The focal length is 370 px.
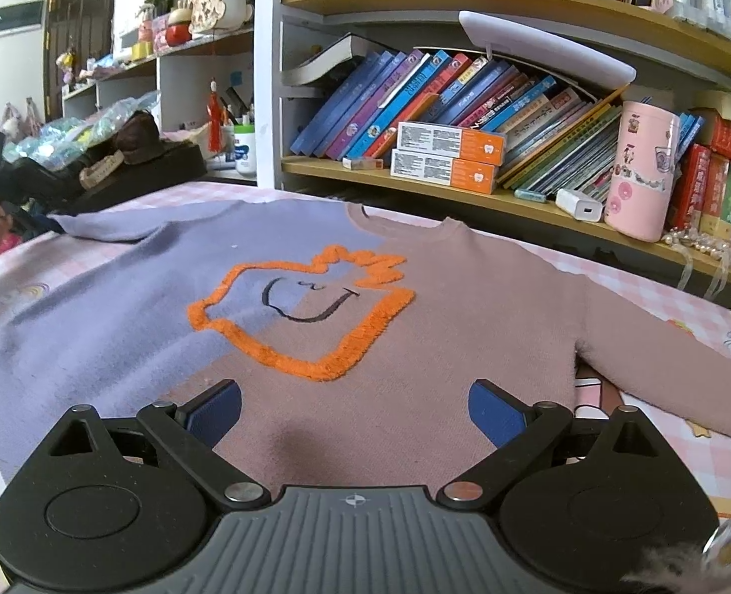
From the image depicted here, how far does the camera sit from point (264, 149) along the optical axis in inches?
21.97

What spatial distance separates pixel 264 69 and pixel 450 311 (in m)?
0.482

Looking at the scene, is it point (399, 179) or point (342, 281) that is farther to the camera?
point (399, 179)

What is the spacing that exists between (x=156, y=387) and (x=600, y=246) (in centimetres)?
54.6

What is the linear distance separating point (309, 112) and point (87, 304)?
1.667 feet

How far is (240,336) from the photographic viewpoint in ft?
0.725

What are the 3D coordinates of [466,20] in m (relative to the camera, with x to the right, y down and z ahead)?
(0.118, -0.312, 0.326)

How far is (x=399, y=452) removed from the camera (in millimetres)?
161

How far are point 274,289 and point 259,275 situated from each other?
0.107 feet

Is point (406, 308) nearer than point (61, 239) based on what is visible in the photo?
Yes

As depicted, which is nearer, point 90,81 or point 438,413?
point 438,413

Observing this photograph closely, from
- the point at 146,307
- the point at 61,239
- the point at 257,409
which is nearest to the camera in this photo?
the point at 257,409

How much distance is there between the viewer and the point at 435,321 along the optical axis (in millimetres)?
248

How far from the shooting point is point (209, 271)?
300 millimetres

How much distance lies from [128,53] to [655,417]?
1213 mm

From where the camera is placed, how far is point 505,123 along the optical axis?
0.454 metres

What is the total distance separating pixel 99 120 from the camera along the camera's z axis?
488 mm

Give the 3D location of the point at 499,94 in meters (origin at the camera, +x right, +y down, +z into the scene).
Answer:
(0.187, -0.277, 0.437)

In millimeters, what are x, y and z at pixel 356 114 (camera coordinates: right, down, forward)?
(-13, -295, 554)

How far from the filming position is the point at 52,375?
0.557 ft

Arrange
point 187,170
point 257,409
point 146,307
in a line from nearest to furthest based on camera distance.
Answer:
point 257,409 → point 146,307 → point 187,170

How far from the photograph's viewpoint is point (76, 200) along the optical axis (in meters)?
0.498

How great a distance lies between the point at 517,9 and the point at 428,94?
193 mm
